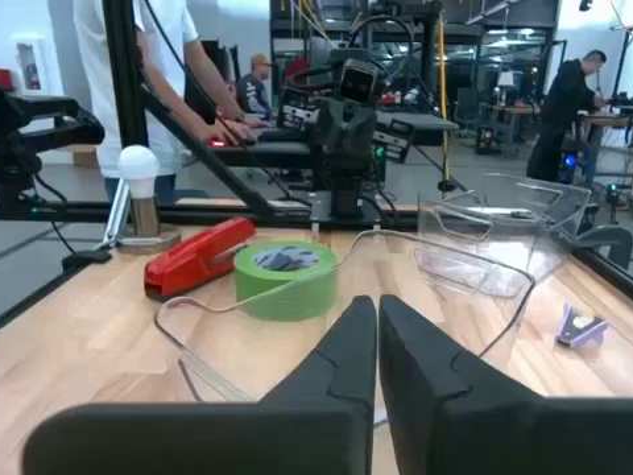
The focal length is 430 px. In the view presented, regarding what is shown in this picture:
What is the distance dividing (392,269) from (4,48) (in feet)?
19.260

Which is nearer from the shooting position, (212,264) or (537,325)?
(537,325)

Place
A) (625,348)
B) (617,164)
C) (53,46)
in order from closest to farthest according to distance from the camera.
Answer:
(625,348) < (617,164) < (53,46)

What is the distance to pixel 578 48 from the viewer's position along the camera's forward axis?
475.7cm

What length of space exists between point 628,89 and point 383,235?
17.478ft

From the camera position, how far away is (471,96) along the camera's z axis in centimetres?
529.5

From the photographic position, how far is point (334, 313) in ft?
1.610

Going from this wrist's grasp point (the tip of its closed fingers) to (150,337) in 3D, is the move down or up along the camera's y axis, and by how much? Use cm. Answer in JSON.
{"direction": "down", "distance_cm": 8.2}

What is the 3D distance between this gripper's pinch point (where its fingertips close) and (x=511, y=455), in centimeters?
6.7

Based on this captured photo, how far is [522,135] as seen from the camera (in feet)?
17.409

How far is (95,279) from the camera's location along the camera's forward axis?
0.568 m

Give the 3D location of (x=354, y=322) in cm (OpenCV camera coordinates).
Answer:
(0.8, 1.7, 8.6)

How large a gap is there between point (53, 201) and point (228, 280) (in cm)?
47.6

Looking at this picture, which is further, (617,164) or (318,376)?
(617,164)

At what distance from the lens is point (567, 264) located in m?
0.629

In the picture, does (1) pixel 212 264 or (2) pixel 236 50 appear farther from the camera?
(2) pixel 236 50

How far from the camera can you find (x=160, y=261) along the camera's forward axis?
0.523m

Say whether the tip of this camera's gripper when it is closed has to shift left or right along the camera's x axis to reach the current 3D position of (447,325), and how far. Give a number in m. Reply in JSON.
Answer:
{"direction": "right", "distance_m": 0.129}

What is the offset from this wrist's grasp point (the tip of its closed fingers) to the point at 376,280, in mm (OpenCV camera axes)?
(65, 38, 463)

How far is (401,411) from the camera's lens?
0.265 ft

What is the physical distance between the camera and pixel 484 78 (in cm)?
519.3

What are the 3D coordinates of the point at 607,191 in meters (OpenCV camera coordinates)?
(2.962, -0.463, 4.189)

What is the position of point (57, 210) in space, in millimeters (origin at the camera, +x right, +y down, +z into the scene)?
(-470, -49, 798)

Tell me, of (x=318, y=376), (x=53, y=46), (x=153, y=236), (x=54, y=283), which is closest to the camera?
(x=318, y=376)

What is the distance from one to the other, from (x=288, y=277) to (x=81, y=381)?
0.693 ft

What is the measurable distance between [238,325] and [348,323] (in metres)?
0.397

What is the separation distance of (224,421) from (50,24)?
20.727 feet
